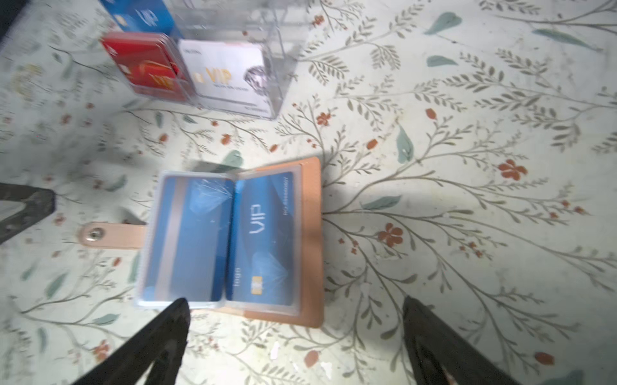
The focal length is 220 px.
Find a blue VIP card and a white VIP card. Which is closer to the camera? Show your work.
Blue VIP card: pixel (260, 263), depth ≈ 15.3 cm
White VIP card: pixel (228, 70), depth ≈ 18.7 cm
Comparison: 15.3 < 18.7
Closer to the camera: blue VIP card
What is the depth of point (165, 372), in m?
0.078
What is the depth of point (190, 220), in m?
0.168
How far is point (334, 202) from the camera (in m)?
0.171
